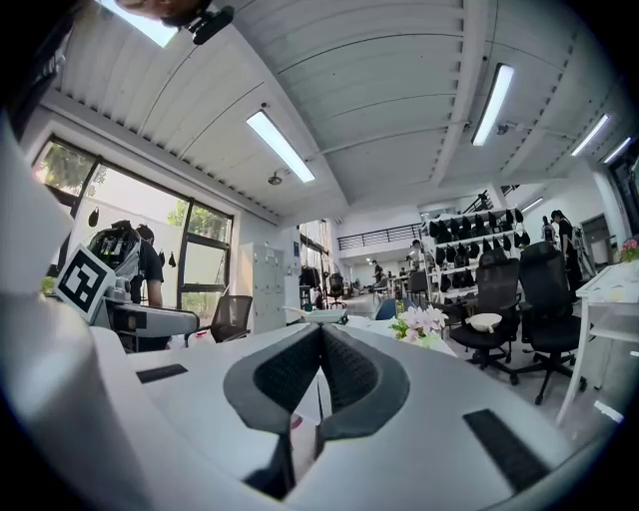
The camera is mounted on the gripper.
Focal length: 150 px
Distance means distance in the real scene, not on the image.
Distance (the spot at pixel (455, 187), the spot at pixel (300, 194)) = 3.27 m.
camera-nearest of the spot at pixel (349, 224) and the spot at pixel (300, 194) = The spot at pixel (300, 194).
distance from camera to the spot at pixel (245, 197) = 2.87 m.
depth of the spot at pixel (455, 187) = 2.35 m.
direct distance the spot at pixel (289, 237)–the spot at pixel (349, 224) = 2.34 m.
